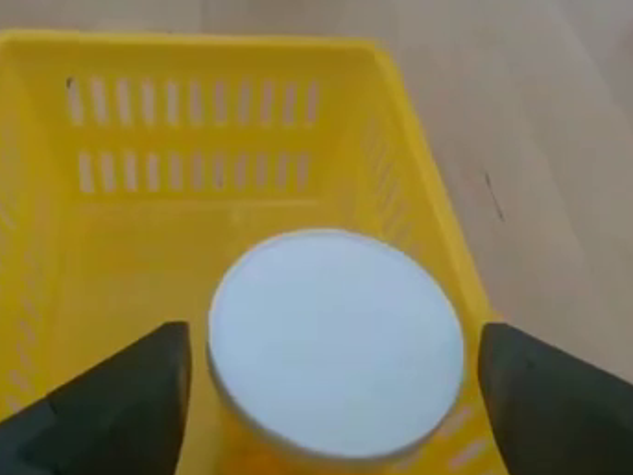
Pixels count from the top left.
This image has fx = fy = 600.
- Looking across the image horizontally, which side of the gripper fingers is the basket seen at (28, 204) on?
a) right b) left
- b
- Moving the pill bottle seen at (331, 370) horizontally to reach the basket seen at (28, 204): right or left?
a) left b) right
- a
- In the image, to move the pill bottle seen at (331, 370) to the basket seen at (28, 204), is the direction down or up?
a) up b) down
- a
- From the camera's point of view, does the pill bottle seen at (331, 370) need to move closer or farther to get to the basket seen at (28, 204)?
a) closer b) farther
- b
